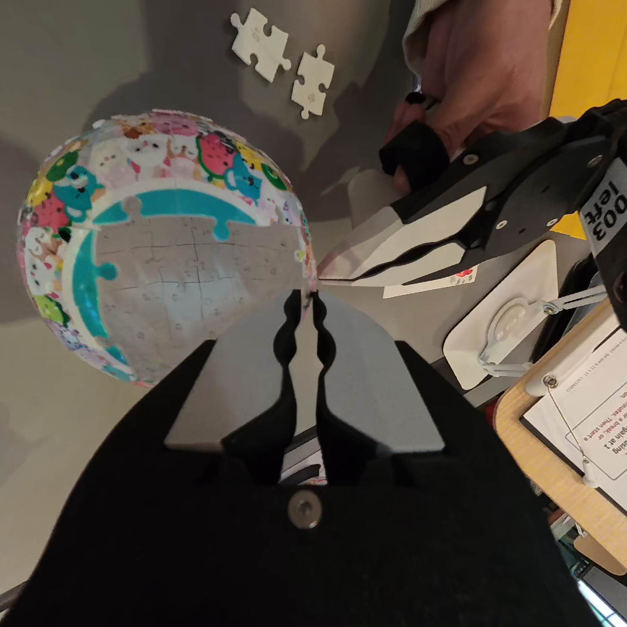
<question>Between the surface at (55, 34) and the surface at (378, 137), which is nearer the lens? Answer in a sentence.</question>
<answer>Of the surface at (378, 137) and the surface at (55, 34), the camera is closer to the surface at (55, 34).</answer>
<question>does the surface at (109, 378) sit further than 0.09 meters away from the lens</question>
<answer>Yes.</answer>
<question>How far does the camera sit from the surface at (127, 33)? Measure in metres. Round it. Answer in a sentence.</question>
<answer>The camera sees the surface at (127, 33) at a depth of 0.15 meters.</answer>
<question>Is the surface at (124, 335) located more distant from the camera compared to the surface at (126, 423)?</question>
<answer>Yes.</answer>
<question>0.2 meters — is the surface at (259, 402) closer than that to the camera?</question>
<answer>Yes.</answer>
